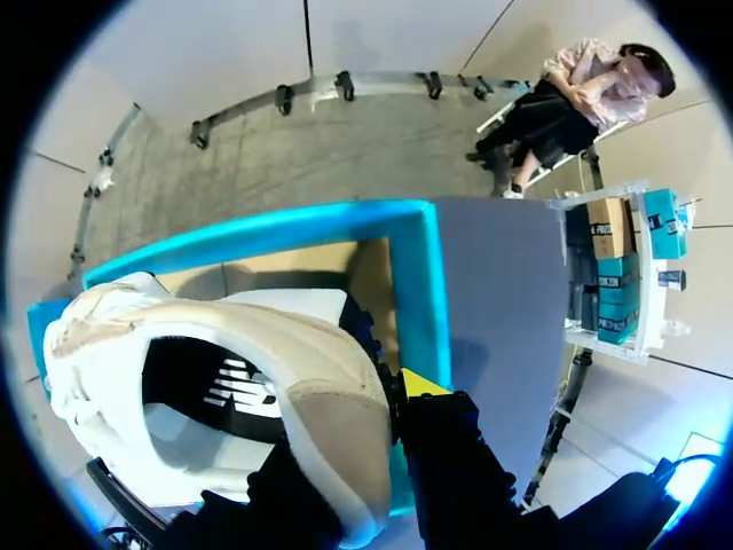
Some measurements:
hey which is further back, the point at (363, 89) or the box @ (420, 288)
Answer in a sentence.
Between the point at (363, 89) and the box @ (420, 288), the object deeper in the scene is the point at (363, 89).
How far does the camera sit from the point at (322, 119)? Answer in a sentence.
The point at (322, 119) sits 99.6 cm from the camera.
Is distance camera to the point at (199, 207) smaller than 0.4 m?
No
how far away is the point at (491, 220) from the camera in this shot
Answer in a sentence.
From the lens, the point at (491, 220) is about 31.4 cm away.
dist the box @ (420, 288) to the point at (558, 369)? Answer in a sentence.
The real-world distance between the box @ (420, 288) and the point at (558, 369) is approximately 39.2 cm.
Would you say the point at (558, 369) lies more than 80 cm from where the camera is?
No
